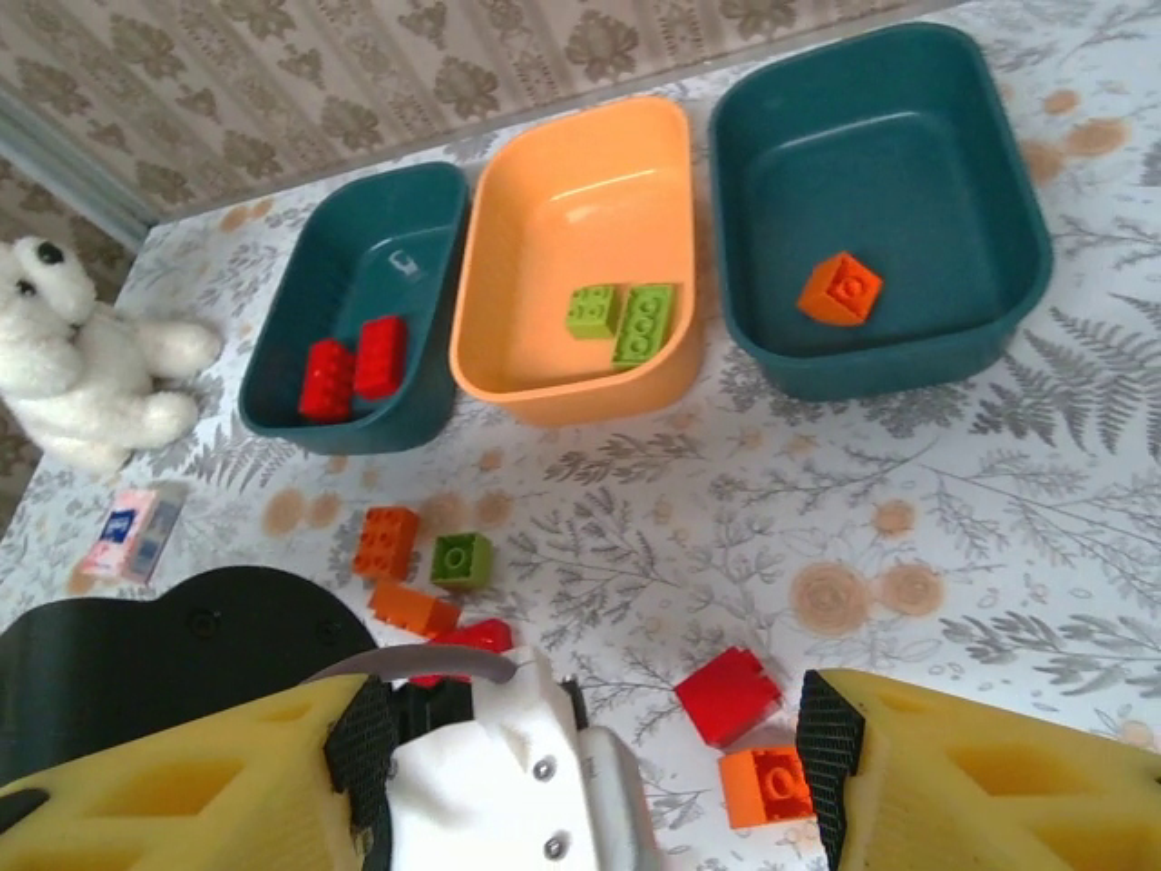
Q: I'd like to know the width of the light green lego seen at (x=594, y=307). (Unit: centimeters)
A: Close to 3.6 cm.
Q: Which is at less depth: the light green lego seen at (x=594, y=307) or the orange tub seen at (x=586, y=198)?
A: The light green lego is the nearer one.
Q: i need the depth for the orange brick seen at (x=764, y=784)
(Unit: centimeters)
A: Close to 32.2 cm.
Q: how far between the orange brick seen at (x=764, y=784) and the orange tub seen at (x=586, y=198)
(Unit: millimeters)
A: Approximately 438 mm.
